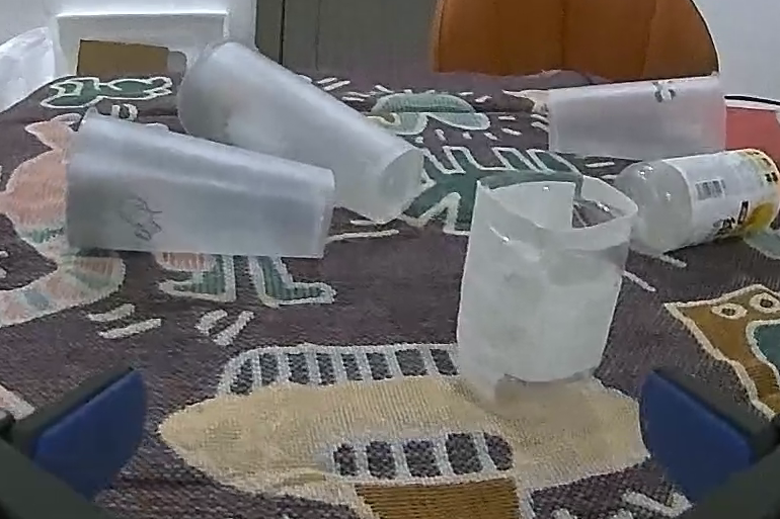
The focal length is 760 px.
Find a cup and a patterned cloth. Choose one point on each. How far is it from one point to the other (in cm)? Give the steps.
Cup: at (141, 184), depth: about 39.3 cm
Patterned cloth: at (315, 431), depth: about 31.1 cm
Gap in the image plane: about 14.9 cm
Depth gap = 39.3 - 31.1 = 8.2 cm
Total distance = sqrt(gap in the image plane^2 + depth gap^2) = sqrt(14.9^2 + 8.2^2) = 17.0 cm
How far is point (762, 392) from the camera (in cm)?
35.0
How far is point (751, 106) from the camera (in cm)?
85.9
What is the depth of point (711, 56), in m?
1.071
